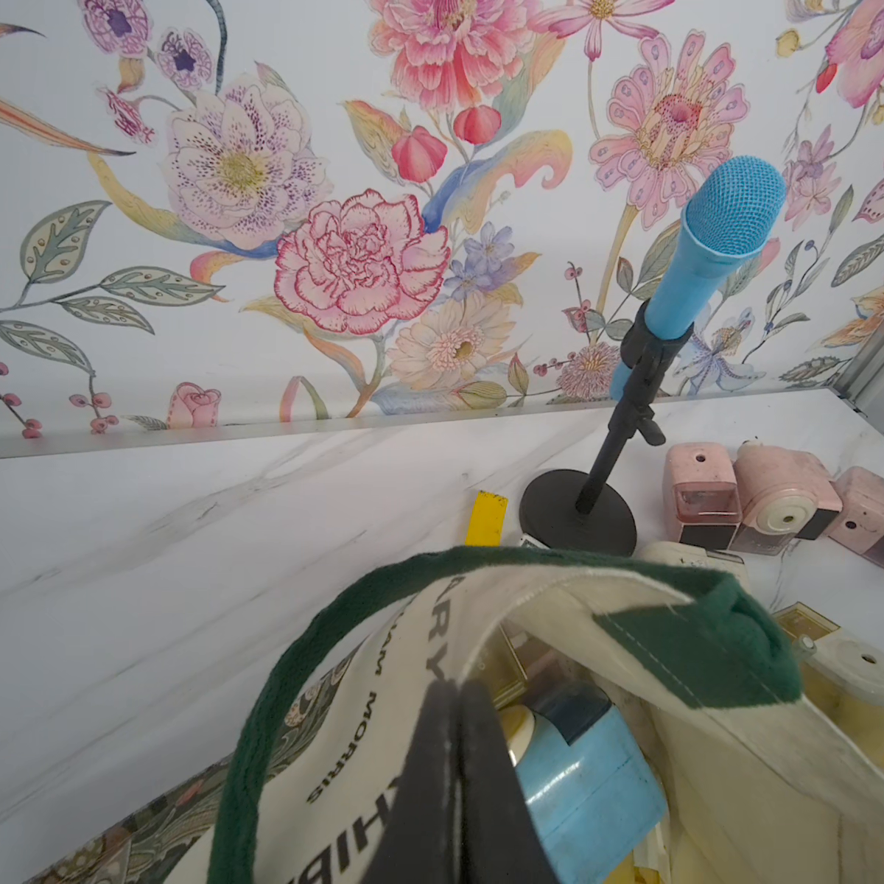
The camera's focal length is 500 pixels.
The width across the blue microphone at [730, 213] works out to 39 mm.
From where the picture was taken, the blue microphone at [730, 213] is about 262 mm away.
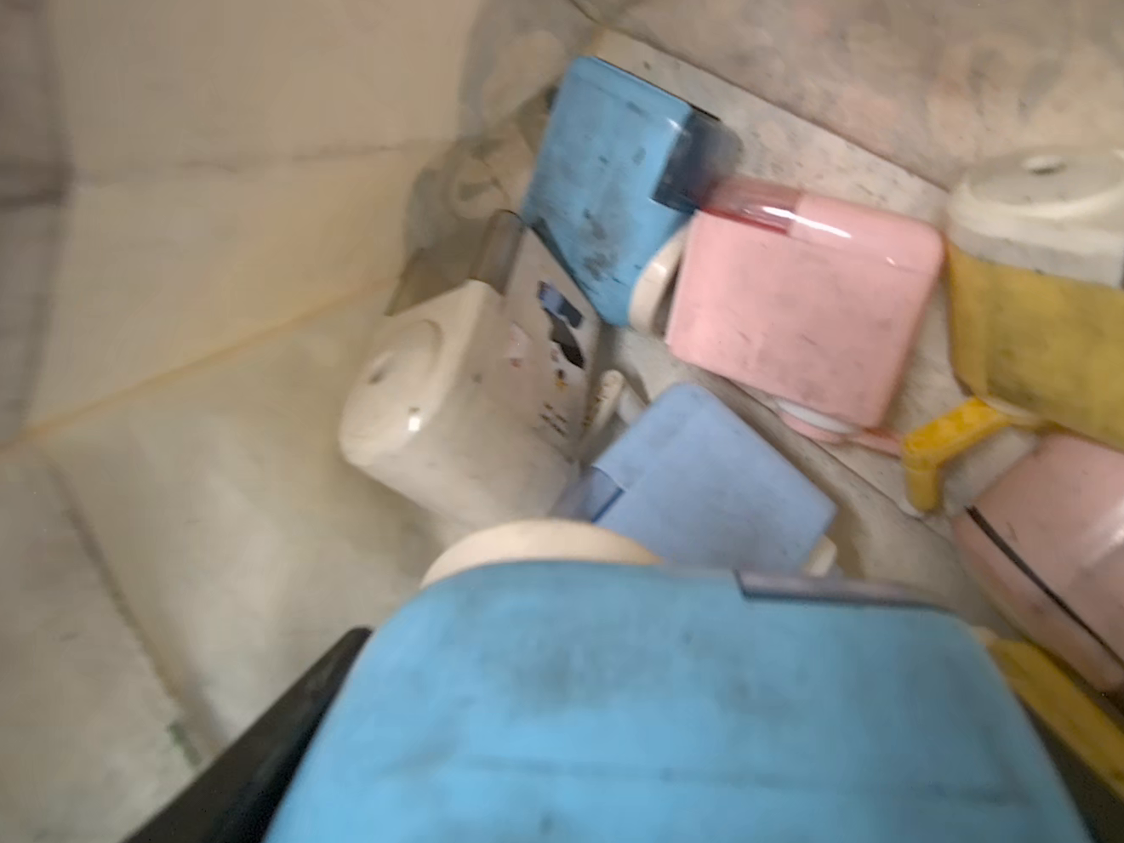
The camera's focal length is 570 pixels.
The width across the pink sharpener at [807, 275] works out to 76 mm.
From where the picture was taken, the pink sharpener at [807, 275] is about 178 mm away.
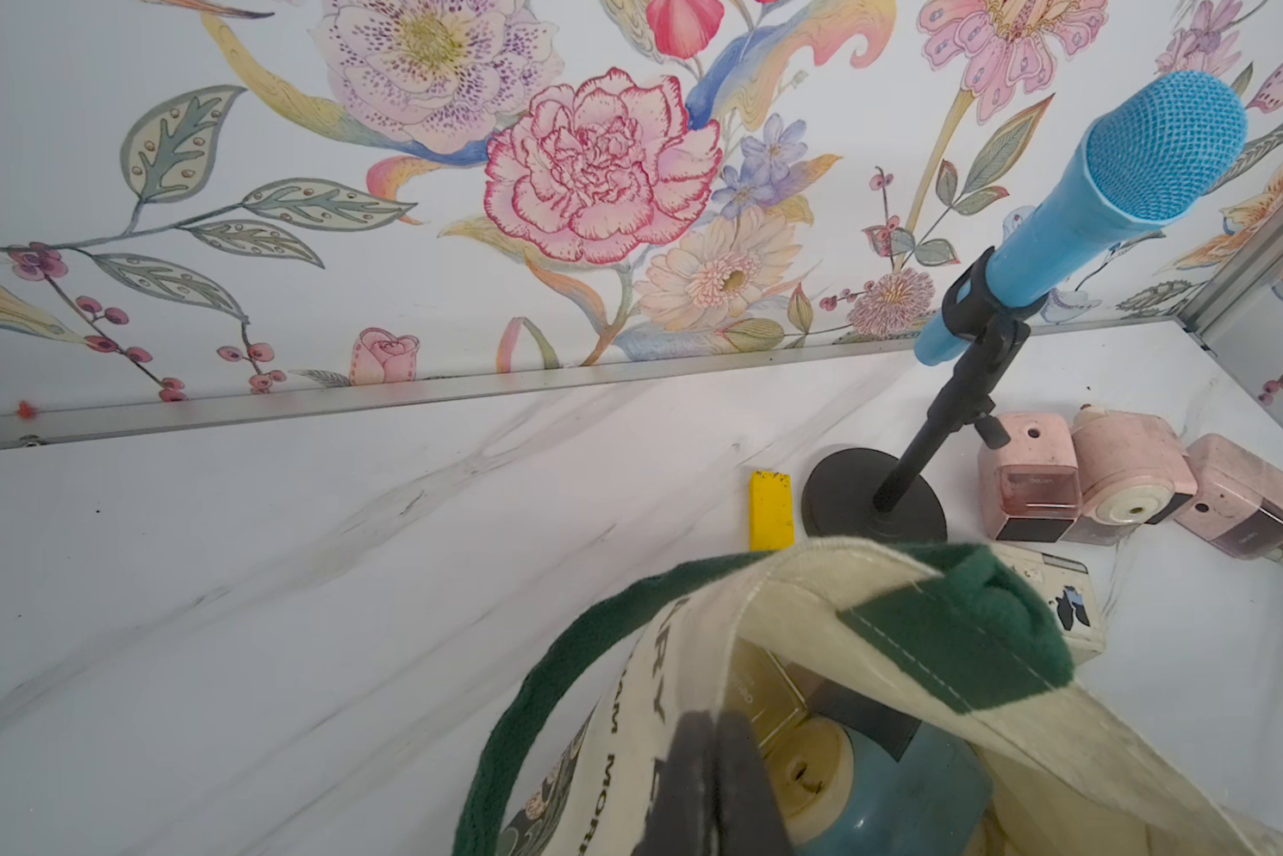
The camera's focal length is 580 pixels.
From where the picture was taken, the blue microphone is about 214 mm away.
